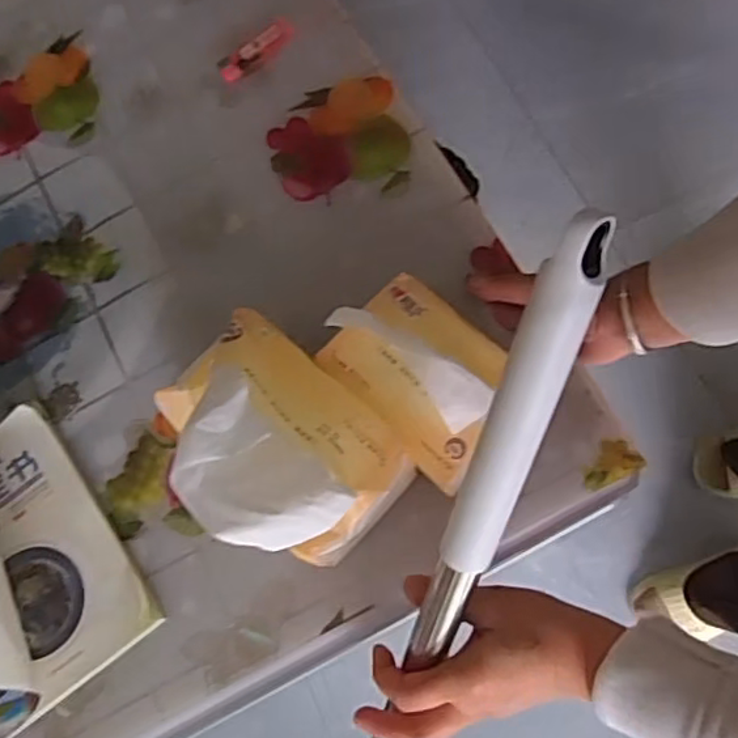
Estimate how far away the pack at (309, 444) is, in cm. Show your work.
Endpoints: (180, 375), (359, 541)
Actual span ≈ 15.7 cm
Span in pixels = sqrt((359 - 180)^2 + (541 - 375)^2) = 244 px
Focal length ≈ 740 px
Distance from the camera = focal length * actual span / span in pixels = 740 * 15.7 / 244 = 47.6 cm
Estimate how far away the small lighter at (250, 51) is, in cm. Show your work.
Endpoints: (221, 77), (292, 27)
Actual span ≈ 7.9 cm
Span in pixels = sqrt((292 - 221)^2 + (77 - 27)^2) = 87 px
Distance from the camera = focal length * actual span / span in pixels = 740 * 7.9 / 87 = 67.2 cm
